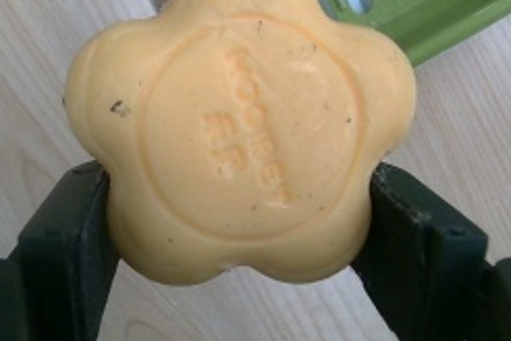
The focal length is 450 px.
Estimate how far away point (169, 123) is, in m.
0.064
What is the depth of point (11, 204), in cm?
17.2
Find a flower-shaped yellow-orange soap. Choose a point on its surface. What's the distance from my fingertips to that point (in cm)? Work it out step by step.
Where the fingertips would meet: pixel (242, 204), depth ≈ 11.2 cm
Flower-shaped yellow-orange soap: pixel (241, 98), depth ≈ 6.3 cm
Ahead = object depth − fingertip depth = 6.3 − 11.2 = -4.9 cm
Right of the fingertips ≈ -0.4 cm
Down from the fingertips ≈ -1.8 cm
Straight-line distance = √(ahead² + right² + down²) = √((-4.9)² + (-0.4)² + (-1.8)²) = 5.2 cm
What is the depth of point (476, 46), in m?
0.200
